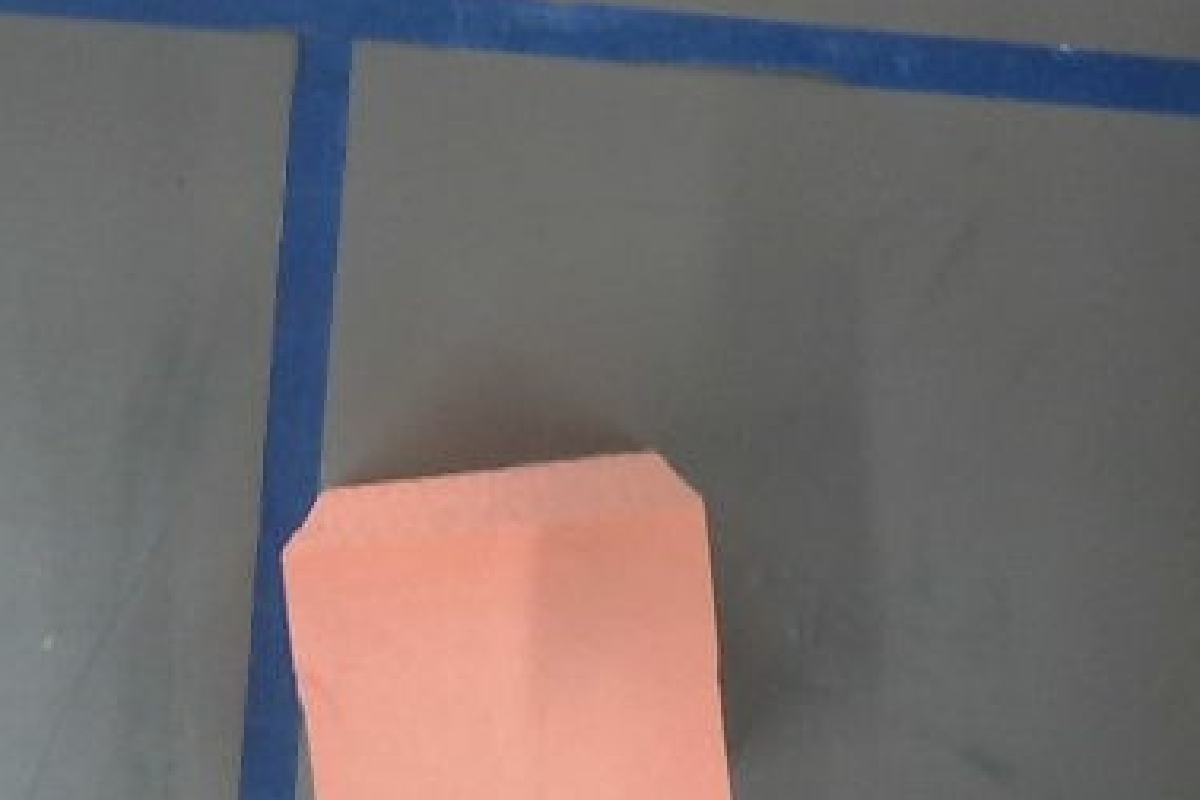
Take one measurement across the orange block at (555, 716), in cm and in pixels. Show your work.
True span: about 5.8 cm
Edges: (310, 745), (717, 698)
Span in the image = sqrt((717 - 310)^2 + (745 - 698)^2) = 410 px
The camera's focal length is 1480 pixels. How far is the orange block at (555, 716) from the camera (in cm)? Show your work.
Depth = focal length * true span / span in the image = 1480 * 5.8 / 410 = 20.9 cm
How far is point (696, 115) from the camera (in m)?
0.258
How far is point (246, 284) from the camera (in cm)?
25.6
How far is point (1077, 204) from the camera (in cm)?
26.3
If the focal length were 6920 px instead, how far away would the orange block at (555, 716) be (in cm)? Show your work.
Depth = focal length * true span / span in the image = 6920 * 5.8 / 410 = 97.9 cm
